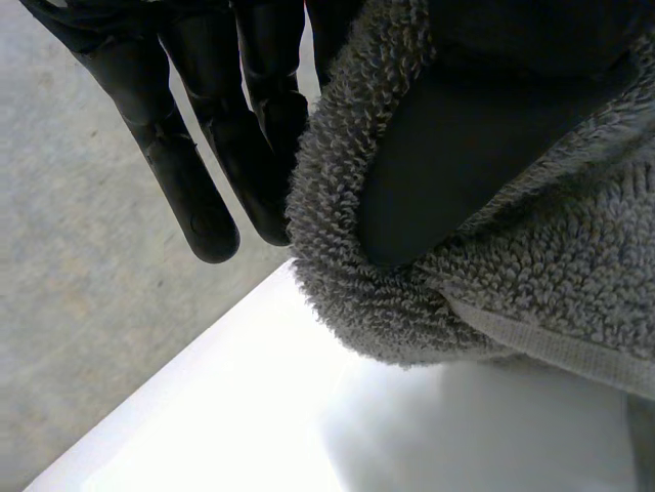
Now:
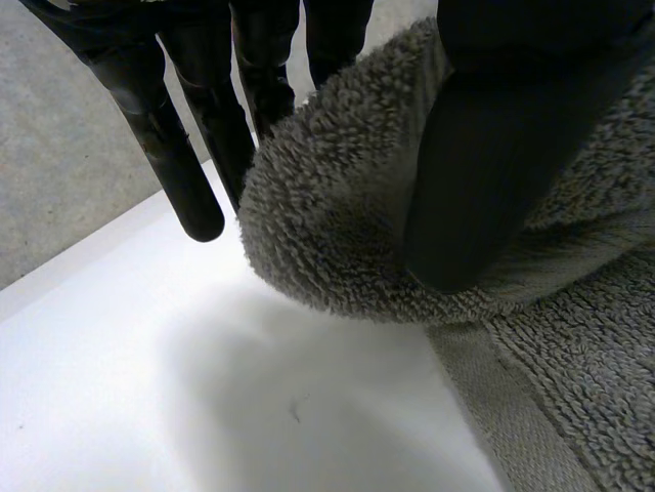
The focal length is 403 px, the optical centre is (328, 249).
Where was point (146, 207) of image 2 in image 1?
[283, 275]
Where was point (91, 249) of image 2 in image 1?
[241, 319]
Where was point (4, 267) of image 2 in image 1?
[181, 332]
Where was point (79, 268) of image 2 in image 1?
[233, 340]
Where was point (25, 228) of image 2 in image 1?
[193, 300]
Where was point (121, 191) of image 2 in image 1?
[262, 259]
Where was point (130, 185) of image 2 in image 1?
[268, 253]
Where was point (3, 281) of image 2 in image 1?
[181, 344]
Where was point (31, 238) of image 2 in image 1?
[198, 308]
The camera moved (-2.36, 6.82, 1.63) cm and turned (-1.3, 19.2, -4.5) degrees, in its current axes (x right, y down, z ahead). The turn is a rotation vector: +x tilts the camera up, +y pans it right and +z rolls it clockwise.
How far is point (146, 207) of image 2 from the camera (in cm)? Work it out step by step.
Same point in image 1: (283, 275)
Lens distortion: small
Corrected for the turn = (283, 275) rotated by (1.3, -19.2, 4.5) degrees = (134, 258)
Parallax in y = 258 - 207 = 51 px
Pixels from centre = 258 - 249 = 9 px
Depth = (focal length * move down - pixels from centre * move ahead) / parallax = (403 * 6.82 - 9 * 1.63) / 51 = (2748.46 - 14.67) / 51 = 2733.79 / 51 = 53.6 cm
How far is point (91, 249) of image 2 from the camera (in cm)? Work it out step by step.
Same point in image 1: (241, 319)
Lens distortion: small
Corrected for the turn = (241, 319) rotated by (1.3, -19.2, 4.5) degrees = (77, 305)
Parallax in y = 305 - 249 = 56 px
Pixels from centre = 305 - 249 = 56 px
Depth = (focal length * move down - pixels from centre * move ahead) / parallax = (403 * 6.82 - 56 * 1.63) / 56 = (2748.46 - 91.28) / 56 = 2657.18 / 56 = 47.4 cm
